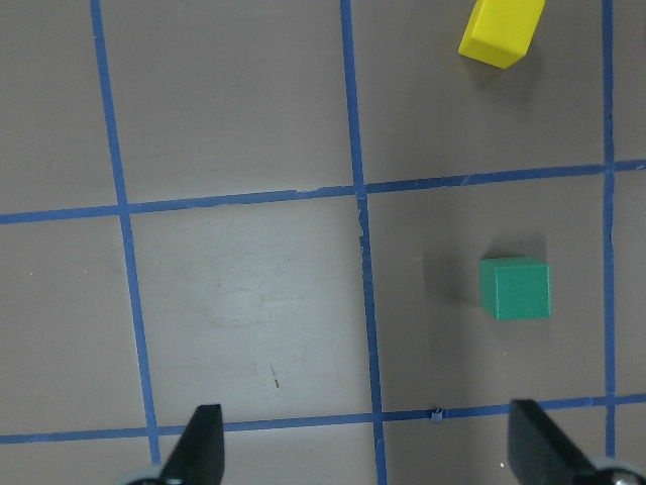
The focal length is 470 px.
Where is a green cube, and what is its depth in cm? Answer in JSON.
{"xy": [515, 283], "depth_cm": 41.7}
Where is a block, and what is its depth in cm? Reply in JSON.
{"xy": [501, 27], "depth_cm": 39.2}
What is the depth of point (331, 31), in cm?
44.3
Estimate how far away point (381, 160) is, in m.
0.457
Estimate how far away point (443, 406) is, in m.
0.486
